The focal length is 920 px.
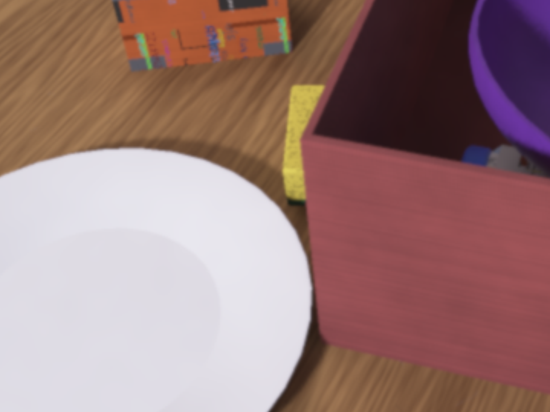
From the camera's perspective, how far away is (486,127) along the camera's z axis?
0.657 meters

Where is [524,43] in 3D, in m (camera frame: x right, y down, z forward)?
(0.150, -0.098, 0.540)

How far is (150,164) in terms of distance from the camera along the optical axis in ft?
2.098

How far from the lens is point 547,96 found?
528 millimetres

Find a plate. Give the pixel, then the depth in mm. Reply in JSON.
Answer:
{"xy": [77, 337], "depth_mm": 568}

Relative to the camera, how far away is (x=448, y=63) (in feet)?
2.324

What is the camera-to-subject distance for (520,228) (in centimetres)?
41.9

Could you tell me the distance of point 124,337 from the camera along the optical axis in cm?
56.5

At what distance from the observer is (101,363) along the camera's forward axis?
554 mm

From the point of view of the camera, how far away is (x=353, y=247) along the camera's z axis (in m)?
0.473
